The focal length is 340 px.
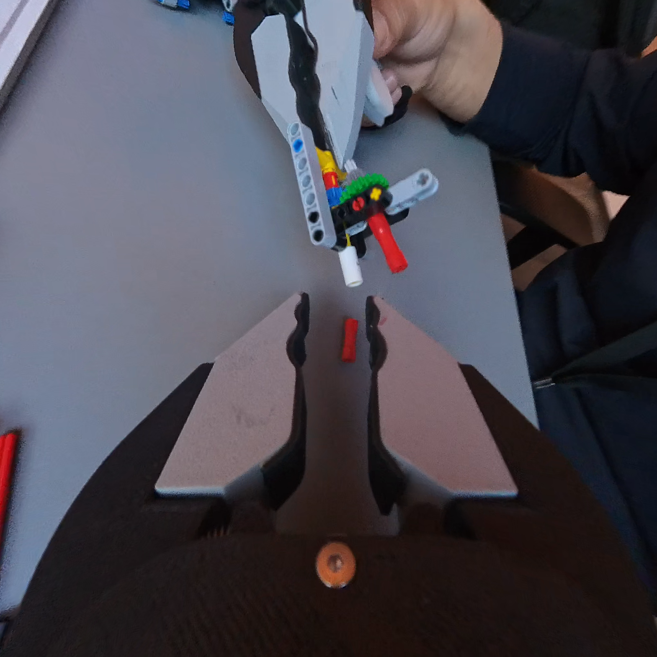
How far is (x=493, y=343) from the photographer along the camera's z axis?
0.820ft

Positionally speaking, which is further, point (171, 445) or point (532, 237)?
point (532, 237)

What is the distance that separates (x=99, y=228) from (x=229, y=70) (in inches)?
5.84

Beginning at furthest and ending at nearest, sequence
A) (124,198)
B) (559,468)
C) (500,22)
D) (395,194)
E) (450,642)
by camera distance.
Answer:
(500,22) → (124,198) → (395,194) → (559,468) → (450,642)

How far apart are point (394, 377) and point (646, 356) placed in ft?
0.897

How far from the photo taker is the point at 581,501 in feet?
0.197

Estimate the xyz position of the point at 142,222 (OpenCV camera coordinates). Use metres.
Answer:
(-0.087, -0.049, 0.161)

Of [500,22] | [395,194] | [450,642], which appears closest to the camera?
[450,642]

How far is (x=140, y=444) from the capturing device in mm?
73

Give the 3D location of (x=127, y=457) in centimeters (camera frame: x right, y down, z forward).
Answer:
(-4.1, 2.6, 7.1)

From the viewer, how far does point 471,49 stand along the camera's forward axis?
26.7 cm

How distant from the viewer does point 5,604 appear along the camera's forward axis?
102 mm

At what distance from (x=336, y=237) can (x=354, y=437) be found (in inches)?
3.90

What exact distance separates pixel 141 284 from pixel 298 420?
112 mm

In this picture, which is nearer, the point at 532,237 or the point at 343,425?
the point at 343,425

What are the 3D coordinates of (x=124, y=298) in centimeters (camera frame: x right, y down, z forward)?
(-8.6, -1.3, 14.6)

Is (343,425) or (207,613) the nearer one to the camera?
(207,613)

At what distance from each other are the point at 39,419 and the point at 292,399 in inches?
3.89

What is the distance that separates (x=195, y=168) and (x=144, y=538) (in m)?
0.181

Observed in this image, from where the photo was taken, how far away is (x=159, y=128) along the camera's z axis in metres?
0.183

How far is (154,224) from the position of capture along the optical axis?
163 mm

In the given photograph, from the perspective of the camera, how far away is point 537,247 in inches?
20.29

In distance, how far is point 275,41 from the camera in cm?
17.4
